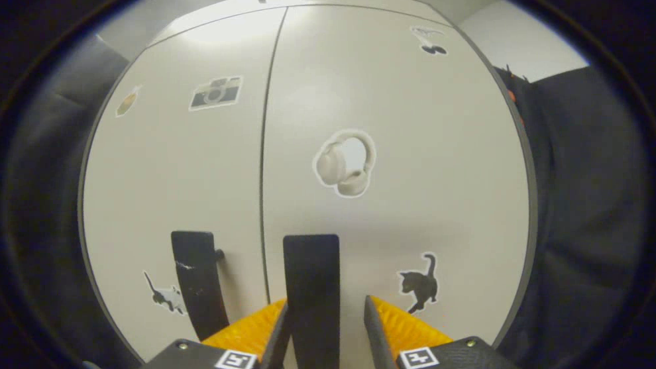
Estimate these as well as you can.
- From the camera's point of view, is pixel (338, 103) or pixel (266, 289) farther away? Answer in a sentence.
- Pixel (338, 103) is the farther one.
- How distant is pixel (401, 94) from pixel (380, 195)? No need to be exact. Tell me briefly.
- 10cm
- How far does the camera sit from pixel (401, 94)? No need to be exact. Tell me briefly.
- 16cm or so.
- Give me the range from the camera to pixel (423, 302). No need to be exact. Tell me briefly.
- Looks like 13cm.
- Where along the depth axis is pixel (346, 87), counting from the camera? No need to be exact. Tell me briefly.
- 16cm.
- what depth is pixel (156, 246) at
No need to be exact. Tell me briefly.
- Somewhere near 13cm.
